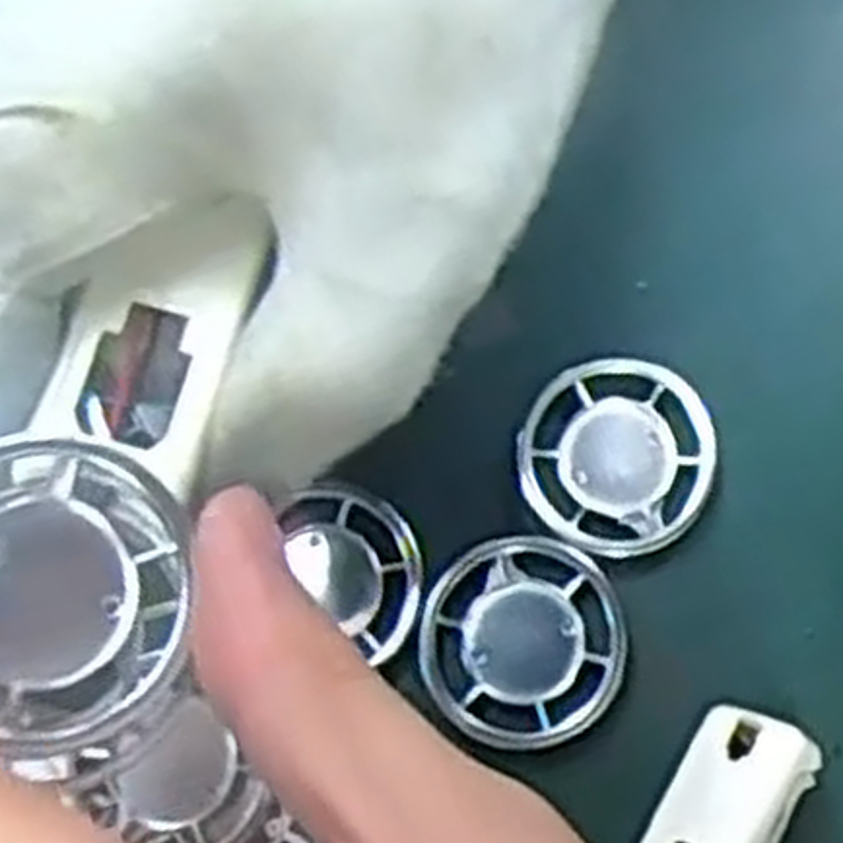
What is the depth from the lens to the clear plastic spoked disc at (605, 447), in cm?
30.7
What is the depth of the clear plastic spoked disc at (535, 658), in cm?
29.3
